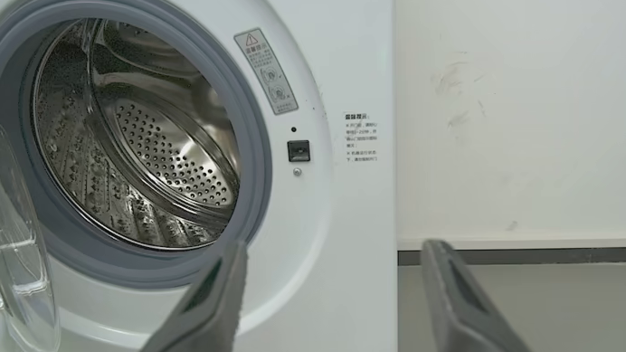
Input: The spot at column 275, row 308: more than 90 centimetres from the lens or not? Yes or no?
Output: No.
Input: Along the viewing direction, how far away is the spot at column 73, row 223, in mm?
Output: Roughly 589 millimetres.
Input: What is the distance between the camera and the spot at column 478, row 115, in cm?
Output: I'd estimate 99 centimetres.
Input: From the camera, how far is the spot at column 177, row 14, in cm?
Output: Somewhere near 43 centimetres.
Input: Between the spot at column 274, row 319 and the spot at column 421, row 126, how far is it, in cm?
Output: I get 64 centimetres.
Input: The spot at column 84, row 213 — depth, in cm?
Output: Roughly 62 centimetres from the viewpoint.
